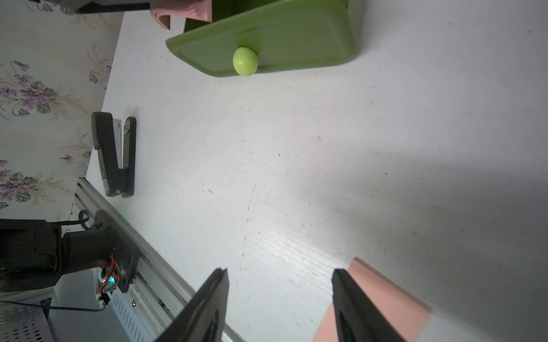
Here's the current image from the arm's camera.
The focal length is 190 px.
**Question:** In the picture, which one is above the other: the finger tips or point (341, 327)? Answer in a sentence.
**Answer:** In the picture, the finger tips are above point (341, 327).

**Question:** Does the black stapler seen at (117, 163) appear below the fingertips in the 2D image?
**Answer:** No.

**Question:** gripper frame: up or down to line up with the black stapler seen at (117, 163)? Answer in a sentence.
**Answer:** In gripper coordinates, pointing straight at the black stapler seen at (117, 163) requires the gripper to move down.

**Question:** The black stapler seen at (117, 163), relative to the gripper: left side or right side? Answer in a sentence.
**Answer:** To reach the black stapler seen at (117, 163), the hand has to go left.

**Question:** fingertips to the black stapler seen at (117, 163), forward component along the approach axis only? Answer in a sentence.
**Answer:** Only counting the approach direction, the black stapler seen at (117, 163) is forward of the fingertip plane by 25 centimetres.

